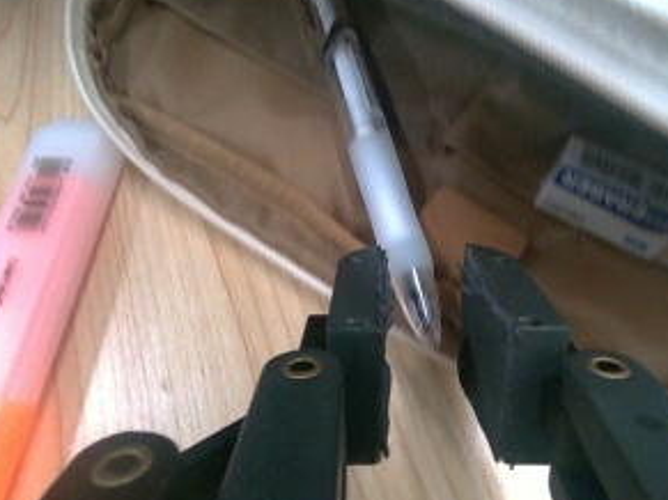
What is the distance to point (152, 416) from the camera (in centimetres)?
12.8

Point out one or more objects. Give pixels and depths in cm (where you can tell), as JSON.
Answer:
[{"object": "small tan block", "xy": [474, 230], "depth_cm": 12.1}, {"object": "clear pen", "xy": [373, 157]}, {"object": "boxed eraser", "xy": [641, 209], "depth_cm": 11.0}]

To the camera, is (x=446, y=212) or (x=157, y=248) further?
(x=157, y=248)

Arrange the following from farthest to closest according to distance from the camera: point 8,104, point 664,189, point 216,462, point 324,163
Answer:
1. point 8,104
2. point 324,163
3. point 664,189
4. point 216,462

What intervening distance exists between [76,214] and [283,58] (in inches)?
2.95

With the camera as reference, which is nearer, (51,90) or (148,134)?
(148,134)

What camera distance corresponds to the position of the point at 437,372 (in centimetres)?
12.3

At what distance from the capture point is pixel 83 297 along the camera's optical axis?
143mm

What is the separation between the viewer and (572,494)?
2.50 inches

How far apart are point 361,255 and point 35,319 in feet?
0.29

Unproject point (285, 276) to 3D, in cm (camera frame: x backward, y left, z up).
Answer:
(-13.9, 1.3, -0.7)

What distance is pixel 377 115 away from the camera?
0.14 meters

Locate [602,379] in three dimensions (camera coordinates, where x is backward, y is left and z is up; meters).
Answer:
(-0.063, -0.036, -0.017)

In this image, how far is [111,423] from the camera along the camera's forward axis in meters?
0.13

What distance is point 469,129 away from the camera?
0.454ft

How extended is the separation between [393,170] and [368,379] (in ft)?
0.22

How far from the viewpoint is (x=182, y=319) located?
0.14 metres
